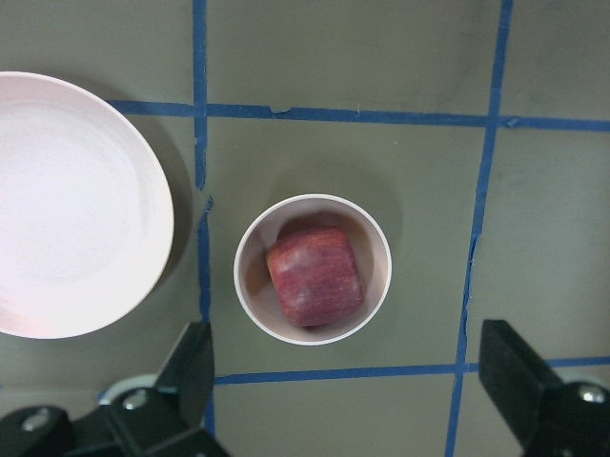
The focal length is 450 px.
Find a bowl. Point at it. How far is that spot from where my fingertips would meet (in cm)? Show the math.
Where the fingertips would meet: pixel (344, 334), depth ≈ 15.9 cm
Bowl: pixel (312, 209), depth ≈ 36.2 cm
Forward = object depth - fingertip depth = 36.2 - 15.9 = 20.3 cm
Right of the fingertips ≈ -1.2 cm
Down from the fingertips ≈ -5.2 cm
Straight-line distance = sqrt(forward^2 + right^2 + down^2) = sqrt(20.3^2 + (-1.2)^2 + (-5.2)^2) = 21.0 cm
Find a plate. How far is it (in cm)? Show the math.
Position in the image: (88, 211)
Edges: (86, 91), (86, 332)
Size in the image = 332 - 91 = 241 px
Physical size ≈ 18.2 cm
Depth = focal length * physical size / size in the image = 450 * 18.2 / 241 = 34.0 cm
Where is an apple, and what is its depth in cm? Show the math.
Position in the image: (312, 267)
Edges: (301, 231), (330, 322)
Size in the image = sqrt((330 - 301)^2 + (322 - 231)^2) = 96 px
Physical size ≈ 7.1 cm
Depth = focal length * physical size / size in the image = 450 * 7.1 / 96 = 33.3 cm
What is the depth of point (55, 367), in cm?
38.0
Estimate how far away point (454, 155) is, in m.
0.381
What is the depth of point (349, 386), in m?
0.424
